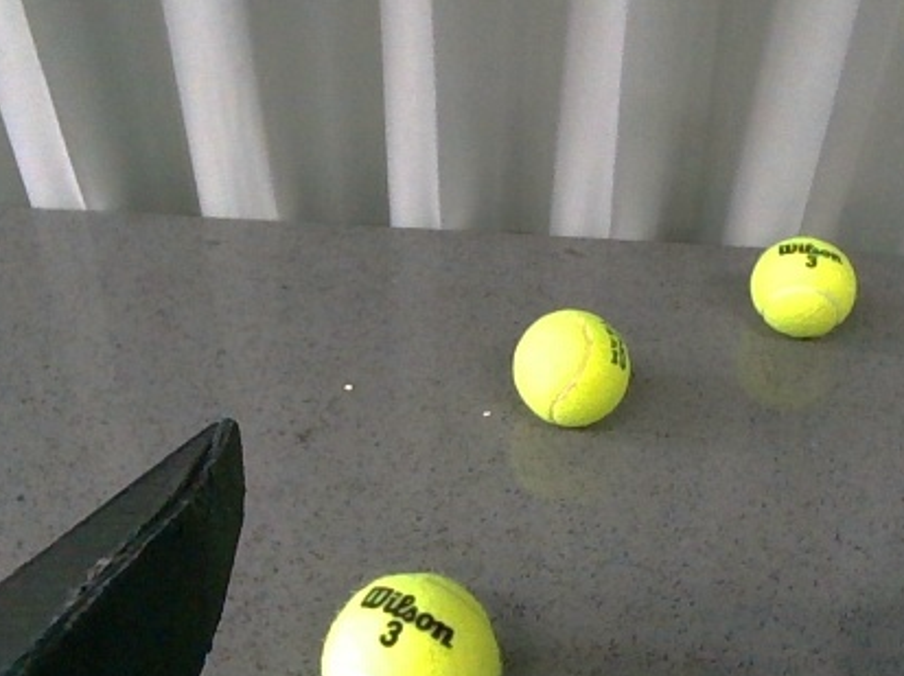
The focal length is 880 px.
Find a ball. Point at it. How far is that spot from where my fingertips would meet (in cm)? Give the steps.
Where the fingertips would meet: at (590, 459), depth ≈ 10.2 cm
Ball: at (410, 661), depth ≈ 31.2 cm
Ahead = object depth - fingertip depth = 31.2 - 10.2 = 21.0 cm
Right of the fingertips ≈ -4.6 cm
Down from the fingertips ≈ 11.7 cm
Total distance = √(ahead² + right² + down²) = √(21.0² + (-4.6)² + 11.7²) = 24.5 cm
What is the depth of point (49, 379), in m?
0.528
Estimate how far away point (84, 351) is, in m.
0.553
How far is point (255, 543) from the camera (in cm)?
42.8
